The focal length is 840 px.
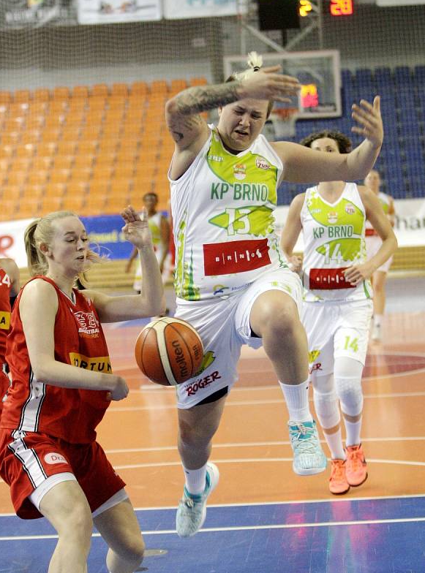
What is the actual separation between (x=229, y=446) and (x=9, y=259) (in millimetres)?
2361

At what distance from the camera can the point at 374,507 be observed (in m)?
4.62

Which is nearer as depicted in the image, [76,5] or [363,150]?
[363,150]

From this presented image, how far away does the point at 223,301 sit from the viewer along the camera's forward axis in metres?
3.64

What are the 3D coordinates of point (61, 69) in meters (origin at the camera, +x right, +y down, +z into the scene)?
(-3.92, -5.64, 21.85)

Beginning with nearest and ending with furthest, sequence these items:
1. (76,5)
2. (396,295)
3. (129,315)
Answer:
1. (129,315)
2. (396,295)
3. (76,5)

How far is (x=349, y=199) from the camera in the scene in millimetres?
5299

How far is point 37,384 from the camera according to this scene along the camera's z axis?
304 centimetres

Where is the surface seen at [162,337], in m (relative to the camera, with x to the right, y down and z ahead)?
(-0.21, 0.21, 3.51)

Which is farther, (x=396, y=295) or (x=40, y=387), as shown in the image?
(x=396, y=295)

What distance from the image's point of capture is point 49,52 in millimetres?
21570

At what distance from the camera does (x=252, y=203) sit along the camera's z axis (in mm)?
3601

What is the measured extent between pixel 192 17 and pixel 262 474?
16179 millimetres

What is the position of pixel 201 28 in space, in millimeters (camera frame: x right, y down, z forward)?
(-272, -6391, 20895)

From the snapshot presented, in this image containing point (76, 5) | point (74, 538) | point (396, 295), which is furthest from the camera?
point (76, 5)

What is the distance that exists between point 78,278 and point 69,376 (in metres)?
0.74

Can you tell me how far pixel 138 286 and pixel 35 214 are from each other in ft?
28.8

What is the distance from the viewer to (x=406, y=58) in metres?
20.3

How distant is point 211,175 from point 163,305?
588mm

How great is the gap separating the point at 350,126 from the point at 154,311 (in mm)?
16140

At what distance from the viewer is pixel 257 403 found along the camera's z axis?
24.4 ft

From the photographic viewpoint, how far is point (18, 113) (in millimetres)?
21323
